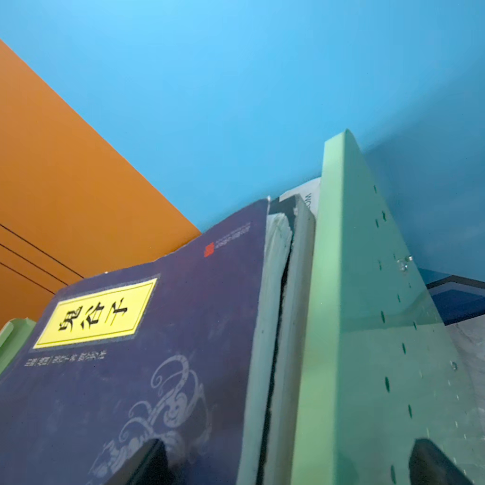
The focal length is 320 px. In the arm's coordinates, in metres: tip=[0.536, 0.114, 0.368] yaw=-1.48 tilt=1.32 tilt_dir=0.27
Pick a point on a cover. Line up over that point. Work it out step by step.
Cover: at (130, 366)
Where the gripper would land: (283, 455)
Error right in the picture ≈ -0.066 m
Error up in the picture ≈ 0.040 m
Picture right, in the arm's axes = (cos(yaw), sin(yaw)) = (cos(-1.48), sin(-1.48)) = (0.091, -0.996)
Picture up, in the arm's axes = (-sin(yaw), cos(yaw)) = (0.996, 0.091)
Move = error right · picture right + error up · picture up = -0.066 · (0.091, -0.996) + 0.040 · (0.996, 0.091) = (0.034, 0.069) m
New position = tip + move = (0.536, 0.114) + (0.034, 0.069) = (0.570, 0.183) m
Length of the move = √(0.034² + 0.069²) = 0.077 m
Lined up before moving (within 0.02 m)? 0.077 ≥ 0.02, so no
